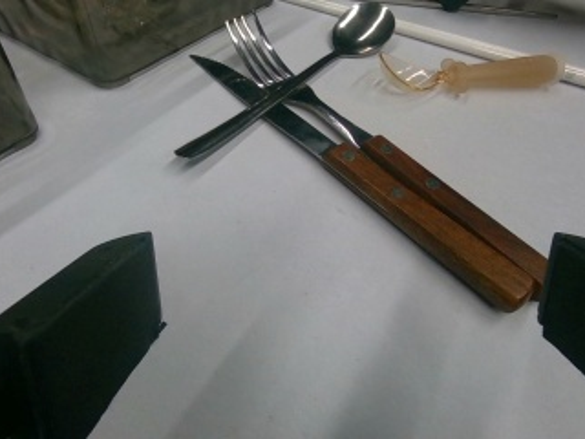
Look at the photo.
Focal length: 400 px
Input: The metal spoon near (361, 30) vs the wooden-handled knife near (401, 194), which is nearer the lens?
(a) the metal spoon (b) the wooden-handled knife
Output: (b) the wooden-handled knife
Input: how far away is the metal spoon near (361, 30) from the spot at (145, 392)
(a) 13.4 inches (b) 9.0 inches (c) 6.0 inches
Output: (b) 9.0 inches
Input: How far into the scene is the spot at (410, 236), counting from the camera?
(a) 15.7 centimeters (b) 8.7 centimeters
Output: (a) 15.7 centimeters
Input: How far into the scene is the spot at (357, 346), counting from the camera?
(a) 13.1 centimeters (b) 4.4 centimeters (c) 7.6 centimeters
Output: (a) 13.1 centimeters
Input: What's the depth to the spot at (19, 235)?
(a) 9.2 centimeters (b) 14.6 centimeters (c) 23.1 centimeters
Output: (b) 14.6 centimeters
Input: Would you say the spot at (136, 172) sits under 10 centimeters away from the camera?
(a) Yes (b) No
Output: (b) No
